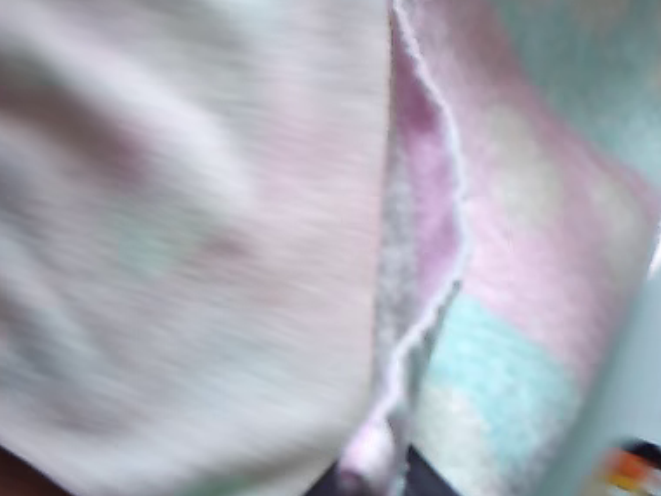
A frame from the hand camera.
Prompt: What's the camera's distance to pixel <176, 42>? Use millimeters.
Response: Estimated at 278 millimeters.

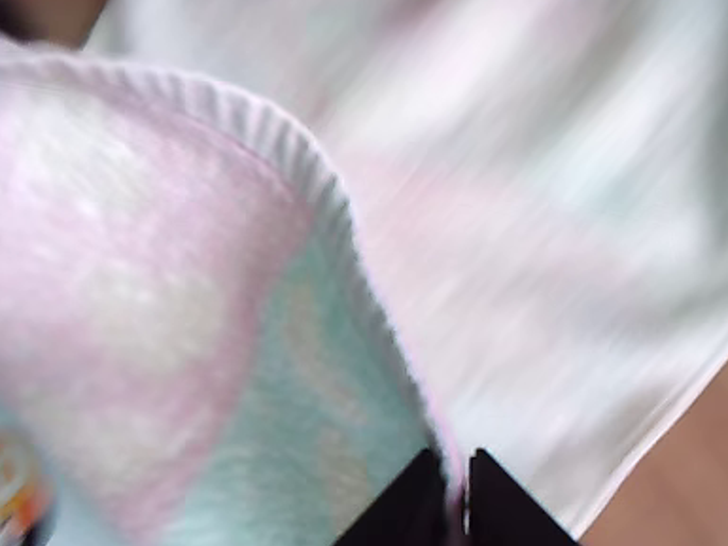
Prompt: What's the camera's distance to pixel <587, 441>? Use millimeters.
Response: Estimated at 246 millimeters.

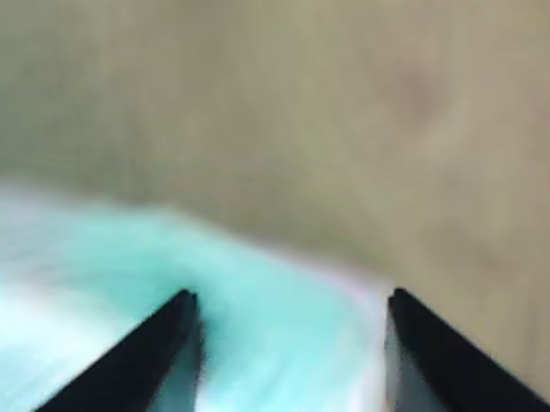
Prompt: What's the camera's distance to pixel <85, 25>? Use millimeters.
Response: Estimated at 188 millimeters.

